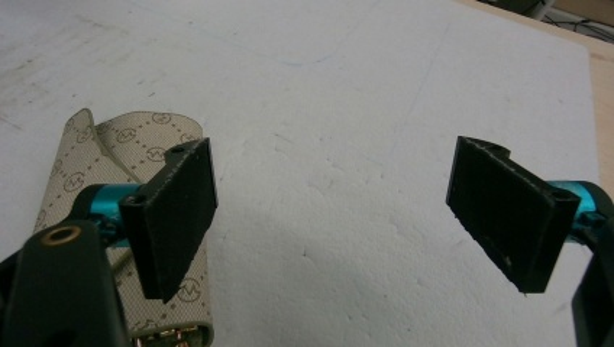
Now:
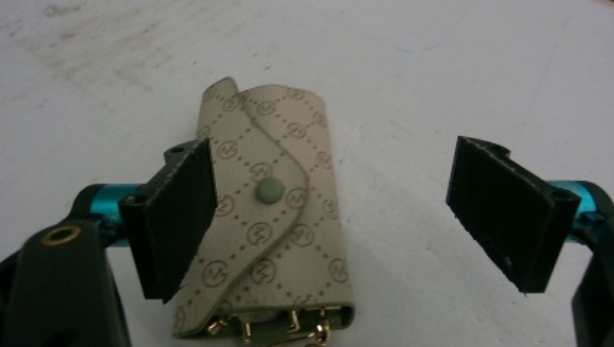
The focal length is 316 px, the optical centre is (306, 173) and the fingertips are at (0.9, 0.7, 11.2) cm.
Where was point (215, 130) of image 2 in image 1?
[65, 163]
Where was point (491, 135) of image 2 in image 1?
[373, 136]
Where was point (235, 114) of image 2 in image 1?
[86, 145]
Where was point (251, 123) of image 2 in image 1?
[101, 152]
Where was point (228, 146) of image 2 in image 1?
[75, 178]
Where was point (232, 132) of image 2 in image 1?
[81, 163]
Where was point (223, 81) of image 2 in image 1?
[81, 113]
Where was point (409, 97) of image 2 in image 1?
[295, 109]
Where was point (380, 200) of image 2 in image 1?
[258, 212]
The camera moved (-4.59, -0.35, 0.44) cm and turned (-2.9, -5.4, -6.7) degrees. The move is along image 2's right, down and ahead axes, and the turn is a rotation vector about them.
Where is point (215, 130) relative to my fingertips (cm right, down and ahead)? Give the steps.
Same point in image 1: (65, 163)
Lens distortion: small
With the camera's turn undone = (65, 163) rotated by (2.9, 5.4, 6.7) degrees = (111, 123)
Disparity in x = 111 - 215 = -104 px
Pixels from centre = 111 - 306 = -195 px
Depth = (focal length * move right - pixels from centre * move ahead) / disparity = (316 * (-4.59) - (-195) * 0.44) / (-104) = (-1450.44 - (-85.8)) / (-104) = -1364.64 / (-104) = 13.1 cm
Right of the camera = (x - centre x) * depth / focal length = (215 - 306) * 13.1 / 316 = -3.8 cm
Down from the camera = (y - centre y) * depth / focal length = (130 - 173) * 13.1 / 316 = -1.8 cm
Offset = (right, down, depth) - fingertips = (-3.8, -1.8, 13.1) - (0.9, 0.7, 11.2) = (-4.7, -2.5, 1.9) cm
Would closing now pinch that exact spot? no
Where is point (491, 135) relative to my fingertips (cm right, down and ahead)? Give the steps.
Same point in image 1: (373, 136)
Lens distortion: small
With the camera's turn undone = (373, 136) rotated by (2.9, 5.4, 6.7) degrees = (410, 129)
Disparity in x = 410 - 491 = -81 px
Pixels from centre = 410 - 306 = 104 px
Depth = (focal length * move right - pixels from centre * move ahead) / disparity = (316 * (-4.59) - 104 * 0.44) / (-81) = (-1450.44 - 45.76) / (-81) = -1496.2 / (-81) = 18.5 cm
Right of the camera = (x - centre x) * depth / focal length = (491 - 306) * 18.5 / 316 = 10.8 cm
Down from the camera = (y - centre y) * depth / focal length = (135 - 173) * 18.5 / 316 = -2.2 cm
Offset = (right, down, depth) - fingertips = (10.8, -2.2, 18.5) - (0.9, 0.7, 11.2) = (9.9, -2.9, 7.3) cm
Would closing now pinch that exact spot? no
